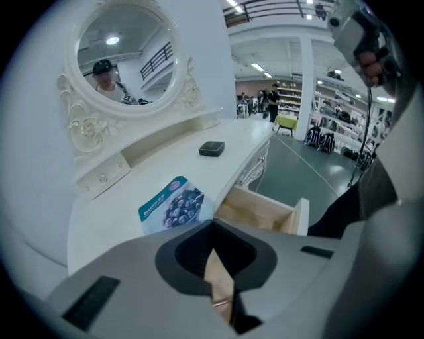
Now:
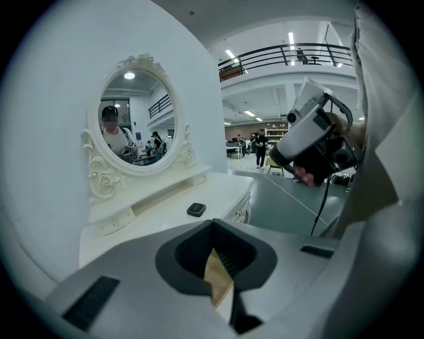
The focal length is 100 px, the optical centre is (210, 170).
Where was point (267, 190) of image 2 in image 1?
[277, 149]
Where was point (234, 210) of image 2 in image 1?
[255, 156]
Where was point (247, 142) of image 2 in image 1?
[254, 99]
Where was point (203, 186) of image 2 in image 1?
[215, 129]
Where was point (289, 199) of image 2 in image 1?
[300, 160]
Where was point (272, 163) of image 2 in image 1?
[282, 123]
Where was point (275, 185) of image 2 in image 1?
[285, 145]
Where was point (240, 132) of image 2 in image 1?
[246, 90]
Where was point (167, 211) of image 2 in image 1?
[172, 155]
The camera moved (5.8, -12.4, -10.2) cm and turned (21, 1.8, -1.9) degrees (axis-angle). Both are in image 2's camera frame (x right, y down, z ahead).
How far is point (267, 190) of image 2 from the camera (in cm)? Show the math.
Match in image 1: (277, 149)
Lens distortion: too large to triangulate
Depth by eye ≈ 178.0 cm
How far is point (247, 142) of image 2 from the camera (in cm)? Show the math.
Match in image 1: (254, 99)
Lens distortion: too large to triangulate
Depth by eye ≈ 544.7 cm
